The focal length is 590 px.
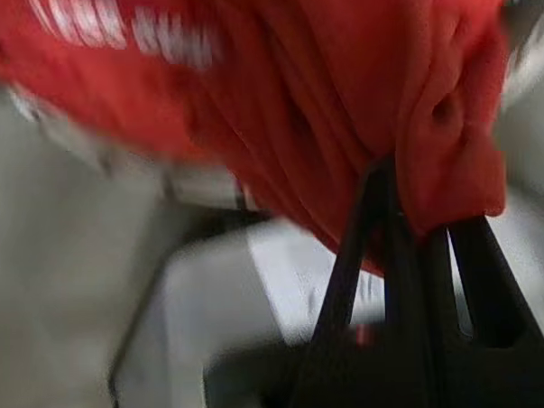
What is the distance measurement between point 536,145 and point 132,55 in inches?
22.06

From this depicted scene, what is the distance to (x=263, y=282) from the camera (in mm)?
478

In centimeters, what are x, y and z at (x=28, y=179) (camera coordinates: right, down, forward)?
(-26.2, -2.9, 69.1)

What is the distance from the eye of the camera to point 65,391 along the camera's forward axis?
80.7 centimetres

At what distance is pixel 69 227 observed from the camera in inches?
28.09

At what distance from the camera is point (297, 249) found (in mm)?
466

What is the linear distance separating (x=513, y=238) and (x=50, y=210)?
50.7 cm

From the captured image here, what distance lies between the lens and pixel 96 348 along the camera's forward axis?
78.3cm

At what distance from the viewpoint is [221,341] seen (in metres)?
0.501

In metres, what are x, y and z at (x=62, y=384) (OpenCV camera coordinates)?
(-0.262, 0.229, 0.803)

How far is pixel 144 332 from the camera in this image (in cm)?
50.4

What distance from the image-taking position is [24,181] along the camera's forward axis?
693 millimetres

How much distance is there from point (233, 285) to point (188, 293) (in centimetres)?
3.6

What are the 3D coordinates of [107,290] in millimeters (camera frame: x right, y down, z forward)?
(-192, 102, 746)

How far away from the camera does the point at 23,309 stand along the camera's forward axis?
0.757 meters

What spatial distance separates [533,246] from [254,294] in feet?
0.743
